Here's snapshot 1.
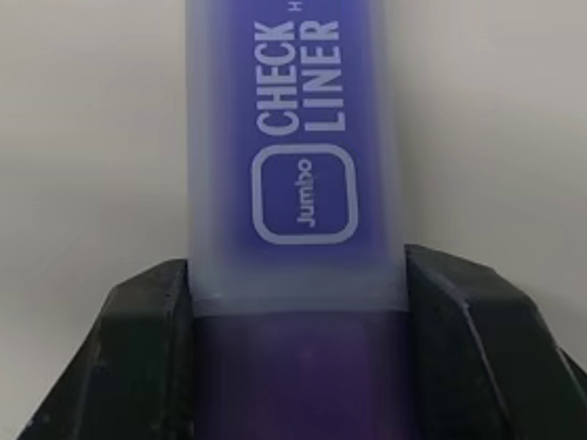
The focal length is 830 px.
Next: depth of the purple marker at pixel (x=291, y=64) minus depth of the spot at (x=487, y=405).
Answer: About 24 mm
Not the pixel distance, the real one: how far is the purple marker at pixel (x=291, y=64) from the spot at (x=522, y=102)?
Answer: About 42 mm
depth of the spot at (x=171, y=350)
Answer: About 73 mm
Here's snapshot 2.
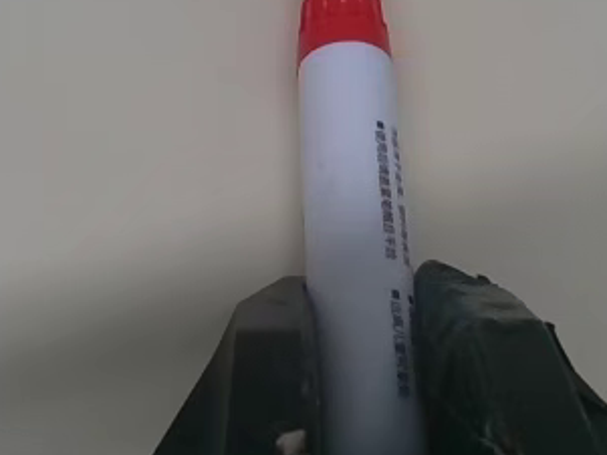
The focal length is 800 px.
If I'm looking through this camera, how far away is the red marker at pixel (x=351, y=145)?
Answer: About 104 mm
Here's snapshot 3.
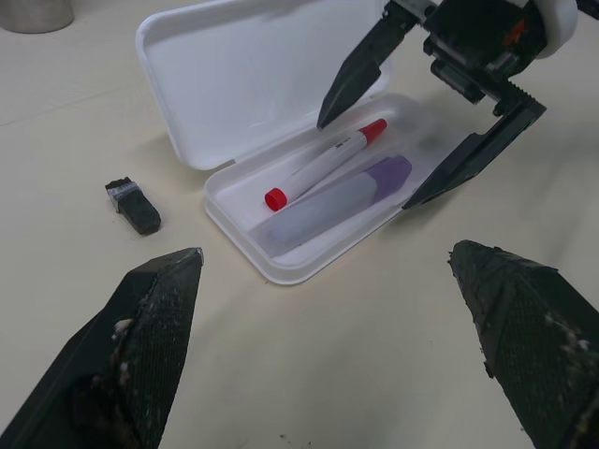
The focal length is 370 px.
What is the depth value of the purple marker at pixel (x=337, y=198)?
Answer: About 227 mm
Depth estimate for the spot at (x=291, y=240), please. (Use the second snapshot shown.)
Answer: About 110 mm
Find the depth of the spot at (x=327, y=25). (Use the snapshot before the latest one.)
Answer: About 115 mm
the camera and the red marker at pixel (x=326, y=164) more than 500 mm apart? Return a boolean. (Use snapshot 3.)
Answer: False
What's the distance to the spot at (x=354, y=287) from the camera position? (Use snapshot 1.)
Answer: About 89 mm
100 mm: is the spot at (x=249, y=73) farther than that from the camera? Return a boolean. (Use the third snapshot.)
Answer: True
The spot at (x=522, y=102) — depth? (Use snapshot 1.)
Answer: About 120 mm
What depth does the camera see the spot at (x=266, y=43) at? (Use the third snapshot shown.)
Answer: About 234 mm
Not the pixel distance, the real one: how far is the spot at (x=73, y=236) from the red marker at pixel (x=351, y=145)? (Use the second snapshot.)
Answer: About 40 mm
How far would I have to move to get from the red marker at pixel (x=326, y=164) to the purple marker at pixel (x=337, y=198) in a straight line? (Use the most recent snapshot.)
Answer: About 43 mm
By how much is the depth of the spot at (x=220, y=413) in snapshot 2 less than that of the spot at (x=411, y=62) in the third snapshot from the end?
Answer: 49 mm
